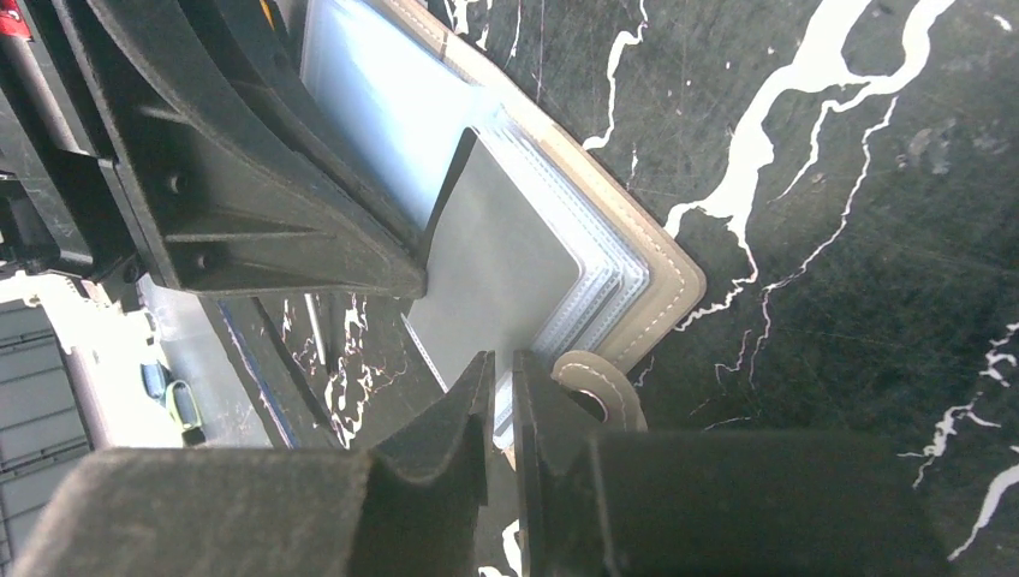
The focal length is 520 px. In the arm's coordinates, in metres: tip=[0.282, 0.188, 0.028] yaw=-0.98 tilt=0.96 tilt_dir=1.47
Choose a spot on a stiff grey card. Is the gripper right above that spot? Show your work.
Stiff grey card: pixel (504, 269)
Going straight down, the gripper lands at: (547, 342)
Error right in the image ≈ -0.004 m
Error up in the image ≈ 0.025 m
Image right, in the arm's axes = (cos(yaw), sin(yaw)) = (cos(-0.98), sin(-0.98)) = (0.557, -0.830)
Image up, in the arm's axes = (-sin(yaw), cos(yaw)) = (0.830, 0.557)
Move = error right × image right + error up × image up = -0.004 × (0.557, -0.830) + 0.025 × (0.830, 0.557) = (0.019, 0.017) m
New position = tip + move = (0.282, 0.188) + (0.019, 0.017) = (0.301, 0.205) m
Length of the move = √(0.019² + 0.017²) = 0.025 m
Lined up (within 0.02 m)? 0.025 ≥ 0.02, so no
